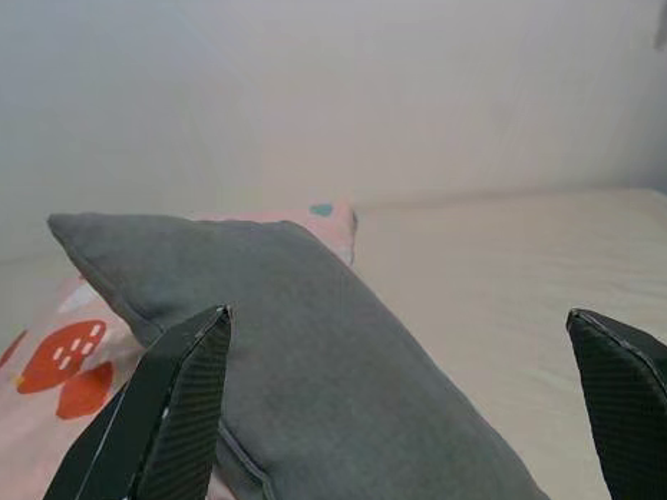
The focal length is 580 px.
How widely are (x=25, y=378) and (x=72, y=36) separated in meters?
0.59

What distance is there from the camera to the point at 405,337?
46.8cm

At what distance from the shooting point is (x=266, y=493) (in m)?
0.34

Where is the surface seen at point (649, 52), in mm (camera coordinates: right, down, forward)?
(609, -382, 1083)

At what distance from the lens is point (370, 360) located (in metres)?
0.41

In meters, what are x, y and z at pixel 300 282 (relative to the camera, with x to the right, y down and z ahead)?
(-0.026, 0.025, 0.447)

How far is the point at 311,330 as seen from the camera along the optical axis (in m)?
0.41

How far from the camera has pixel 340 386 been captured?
0.38 m

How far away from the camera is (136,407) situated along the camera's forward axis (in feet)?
0.25

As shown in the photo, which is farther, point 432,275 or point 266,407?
point 432,275

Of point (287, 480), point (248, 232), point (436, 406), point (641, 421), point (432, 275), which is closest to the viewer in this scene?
point (641, 421)

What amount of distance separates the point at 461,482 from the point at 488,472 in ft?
0.12

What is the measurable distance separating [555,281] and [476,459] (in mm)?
537

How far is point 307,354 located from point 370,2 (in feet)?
2.39

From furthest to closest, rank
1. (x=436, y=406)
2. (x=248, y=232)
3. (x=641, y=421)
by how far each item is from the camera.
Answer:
(x=248, y=232), (x=436, y=406), (x=641, y=421)

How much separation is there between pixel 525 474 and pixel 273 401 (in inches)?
9.06

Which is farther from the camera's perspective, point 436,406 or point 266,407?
point 436,406

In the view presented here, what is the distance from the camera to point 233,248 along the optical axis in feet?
1.46

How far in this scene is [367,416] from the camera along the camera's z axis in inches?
14.83

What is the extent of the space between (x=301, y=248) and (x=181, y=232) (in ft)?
0.36

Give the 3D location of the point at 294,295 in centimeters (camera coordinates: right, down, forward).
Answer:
(-2.9, 3.4, 42.9)

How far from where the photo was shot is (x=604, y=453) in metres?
0.10

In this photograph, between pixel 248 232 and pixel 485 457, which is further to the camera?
pixel 248 232
